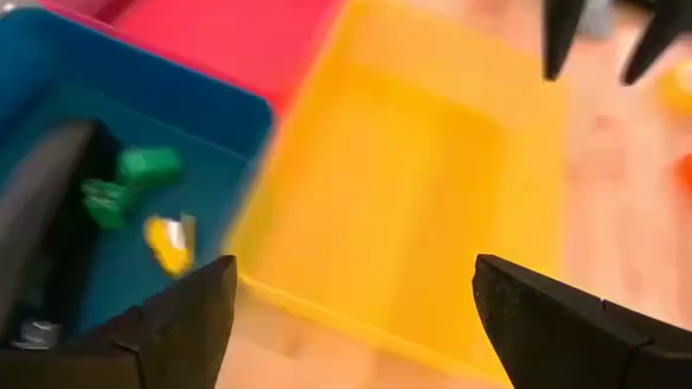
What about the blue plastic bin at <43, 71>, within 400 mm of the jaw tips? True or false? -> True.
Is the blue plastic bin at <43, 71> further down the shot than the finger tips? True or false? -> False.
